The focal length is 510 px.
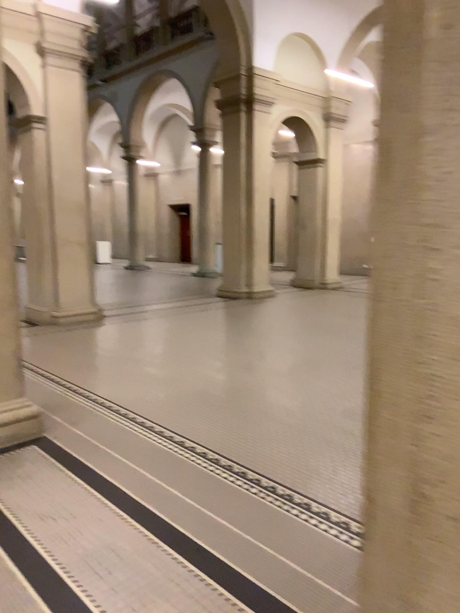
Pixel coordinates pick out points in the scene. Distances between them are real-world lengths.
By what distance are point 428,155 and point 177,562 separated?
7.20 ft

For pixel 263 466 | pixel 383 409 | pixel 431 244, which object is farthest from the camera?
pixel 263 466

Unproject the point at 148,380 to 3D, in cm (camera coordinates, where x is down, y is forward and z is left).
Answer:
(73, 491, 79)

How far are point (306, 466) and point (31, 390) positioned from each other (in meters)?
2.75

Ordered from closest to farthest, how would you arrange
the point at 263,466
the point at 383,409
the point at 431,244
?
the point at 431,244, the point at 383,409, the point at 263,466

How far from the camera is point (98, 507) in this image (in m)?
2.75

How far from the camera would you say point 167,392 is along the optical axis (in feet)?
15.1

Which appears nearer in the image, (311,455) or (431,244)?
(431,244)

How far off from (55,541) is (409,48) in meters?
2.53

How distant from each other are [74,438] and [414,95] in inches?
137

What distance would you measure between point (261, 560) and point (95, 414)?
7.25 feet

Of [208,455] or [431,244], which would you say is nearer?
[431,244]

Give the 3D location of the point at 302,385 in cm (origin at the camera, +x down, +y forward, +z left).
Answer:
(76, 476, -66)

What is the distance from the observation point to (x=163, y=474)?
3139mm

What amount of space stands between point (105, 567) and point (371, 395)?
184cm

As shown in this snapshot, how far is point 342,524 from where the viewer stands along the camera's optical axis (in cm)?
257

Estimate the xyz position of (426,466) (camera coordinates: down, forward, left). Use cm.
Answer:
(21, 67, -26)

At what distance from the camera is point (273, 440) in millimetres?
3611

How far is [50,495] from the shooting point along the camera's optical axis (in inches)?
114

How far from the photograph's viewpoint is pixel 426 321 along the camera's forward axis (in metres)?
0.67

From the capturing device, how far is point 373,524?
0.97 meters

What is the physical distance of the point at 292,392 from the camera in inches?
181
